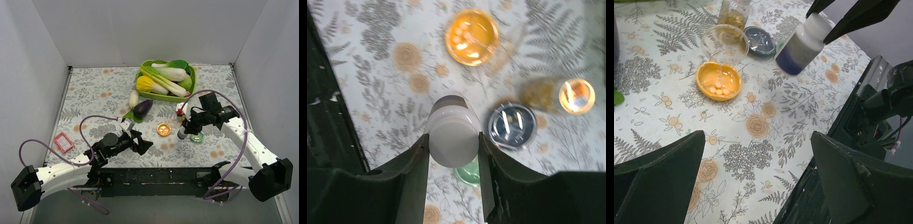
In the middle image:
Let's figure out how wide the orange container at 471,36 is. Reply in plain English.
The estimated width of the orange container at 471,36 is 2.8 inches.
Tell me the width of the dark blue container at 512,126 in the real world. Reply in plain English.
The true width of the dark blue container at 512,126 is 2.8 inches.
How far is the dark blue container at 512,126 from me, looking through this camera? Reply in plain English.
The photo places the dark blue container at 512,126 at a depth of 10.7 inches.
